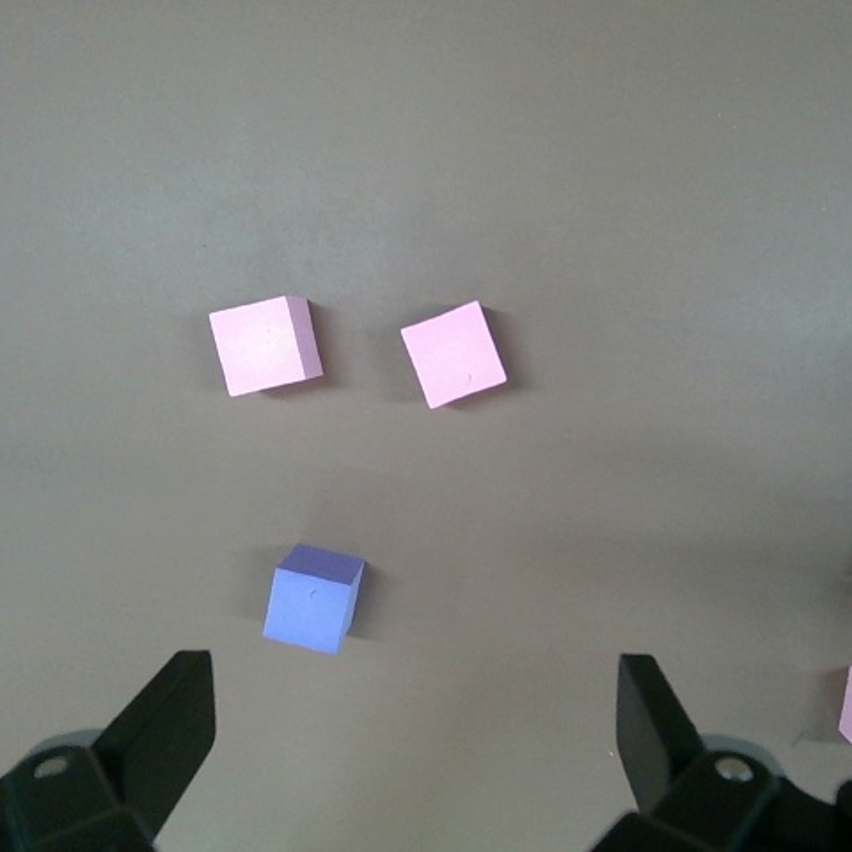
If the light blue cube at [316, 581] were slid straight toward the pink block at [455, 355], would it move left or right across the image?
Right
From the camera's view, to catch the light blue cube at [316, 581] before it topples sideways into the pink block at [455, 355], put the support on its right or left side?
Right
